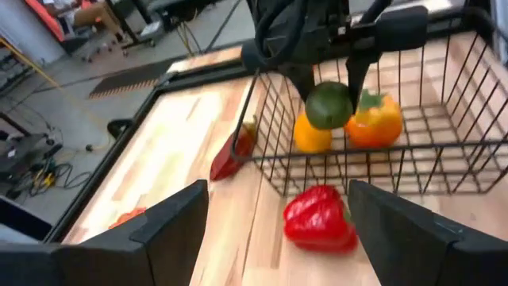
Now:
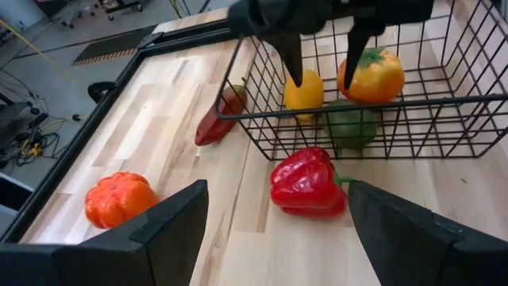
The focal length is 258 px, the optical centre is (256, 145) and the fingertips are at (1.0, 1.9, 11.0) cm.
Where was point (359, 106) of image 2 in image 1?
[363, 149]
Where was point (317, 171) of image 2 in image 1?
[329, 209]
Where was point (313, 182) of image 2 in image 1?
[325, 219]
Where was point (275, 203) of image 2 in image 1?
[288, 239]
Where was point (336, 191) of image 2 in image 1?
[347, 228]
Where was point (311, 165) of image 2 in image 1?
[322, 203]
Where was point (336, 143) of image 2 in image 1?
[345, 180]
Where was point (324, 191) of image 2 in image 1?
[336, 227]
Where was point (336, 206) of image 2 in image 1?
[348, 243]
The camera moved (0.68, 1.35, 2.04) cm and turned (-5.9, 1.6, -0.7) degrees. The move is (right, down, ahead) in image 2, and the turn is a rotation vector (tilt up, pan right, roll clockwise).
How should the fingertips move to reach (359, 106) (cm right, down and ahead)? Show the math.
Match in image 1: (363, 149)
Lens distortion: small
Corrected for the turn = (363, 149) rotated by (5.9, -1.6, 0.7) degrees = (355, 124)
Shift in y = 124 − 106 = 18 px
Pixels from centre = 124 − 145 = -21 px
Depth = (focal length × move down − pixels from centre × move ahead) ÷ shift = (258 × 1.35 − (-21) × 2.04) ÷ 18 = (348.3 − (-42.84)) ÷ 18 = 391.14 ÷ 18 = 21.7 cm
Right of the camera = (x − centre x) × depth ÷ focal length = (359 − 256) × 21.7 ÷ 258 = 8.7 cm
Down from the camera = (y − centre y) × depth ÷ focal length = (106 − 145) × 21.7 ÷ 258 = -3.3 cm
From the fingertips = (right, down, depth) − fingertips = (8.7, -3.3, 21.7) − (1.0, 1.9, 11.0) = (7.7, -5.2, 10.7) cm
Between the fingers? no
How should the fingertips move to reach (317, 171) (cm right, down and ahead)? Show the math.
Match in image 1: (329, 209)
Lens distortion: small
Corrected for the turn = (329, 209) rotated by (5.9, -1.6, 0.7) degrees = (319, 182)
Shift in y = 182 − 171 = 11 px
Pixels from centre = 182 − 145 = 37 px
Depth = (focal length × move down − pixels from centre × move ahead) ÷ shift = (258 × 1.35 − 37 × 2.04) ÷ 11 = (348.3 − 75.48) ÷ 11 = 272.82 ÷ 11 = 24.8 cm
Right of the camera = (x − centre x) × depth ÷ focal length = (317 − 256) × 24.8 ÷ 258 = 5.9 cm
Down from the camera = (y − centre y) × depth ÷ focal length = (171 − 145) × 24.8 ÷ 258 = 2.5 cm
From the fingertips = (right, down, depth) − fingertips = (5.9, 2.5, 24.8) − (1.0, 1.9, 11.0) = (4.9, 0.6, 13.8) cm
Between the fingers? no
